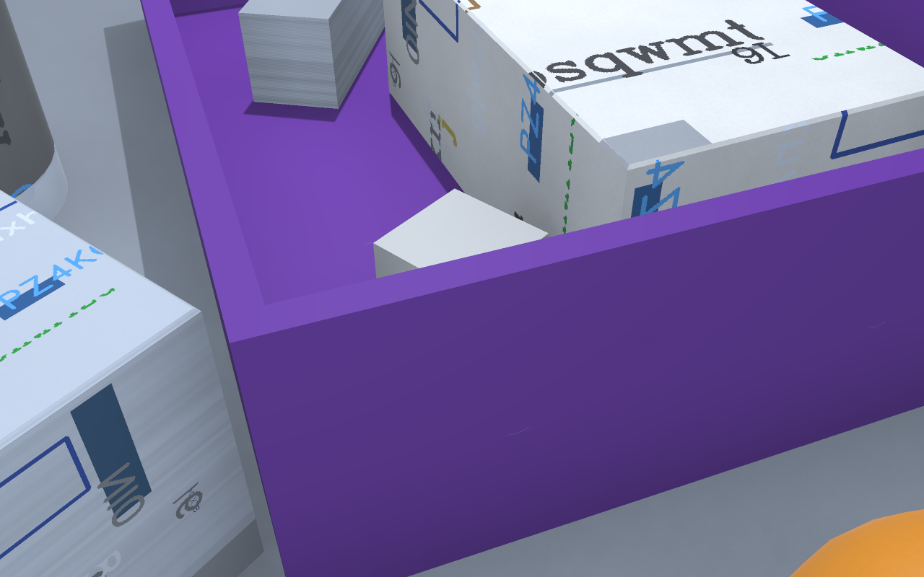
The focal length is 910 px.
The 3D distance between the block at pixel x=307, y=47 and the spot at pixel x=738, y=186 comes to 171 mm.
Of the block at pixel x=307, y=47 and the spot at pixel x=88, y=496, the lower depth value goes to the spot at pixel x=88, y=496.
Measured from the camera, the spot at pixel x=258, y=373 is 137 mm away.
In the comparison between the spot at pixel x=668, y=190 and the spot at pixel x=830, y=557, the closer to the camera is the spot at pixel x=830, y=557.
By my estimate, the spot at pixel x=915, y=477 is 205 mm from the camera.
Of the spot at pixel x=882, y=251 and the spot at pixel x=738, y=186, the lower depth value goes to the spot at pixel x=882, y=251.
distance from the spot at pixel x=88, y=496 to the spot at pixel x=915, y=477 is roughly 173 mm
